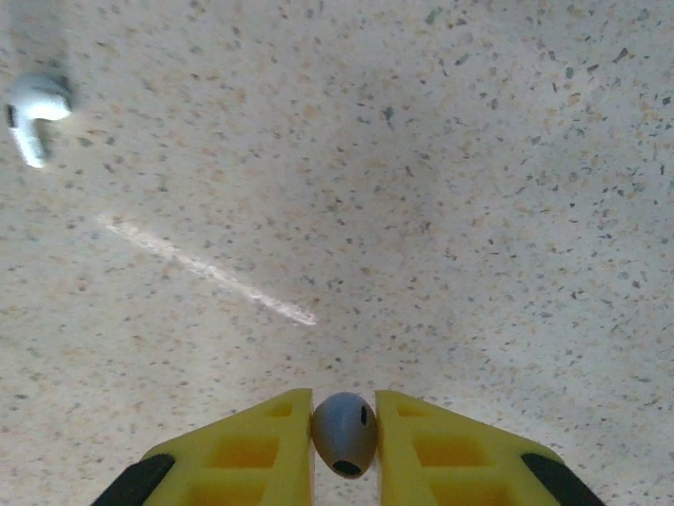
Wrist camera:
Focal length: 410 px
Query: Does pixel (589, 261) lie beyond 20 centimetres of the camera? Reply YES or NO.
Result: NO
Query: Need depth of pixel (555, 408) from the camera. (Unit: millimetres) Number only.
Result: 176
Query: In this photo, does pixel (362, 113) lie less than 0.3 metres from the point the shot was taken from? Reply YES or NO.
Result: YES
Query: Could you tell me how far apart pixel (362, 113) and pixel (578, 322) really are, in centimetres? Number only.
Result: 11.6
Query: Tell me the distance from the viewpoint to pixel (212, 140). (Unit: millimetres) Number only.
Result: 147
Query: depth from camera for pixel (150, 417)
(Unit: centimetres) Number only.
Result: 19.3
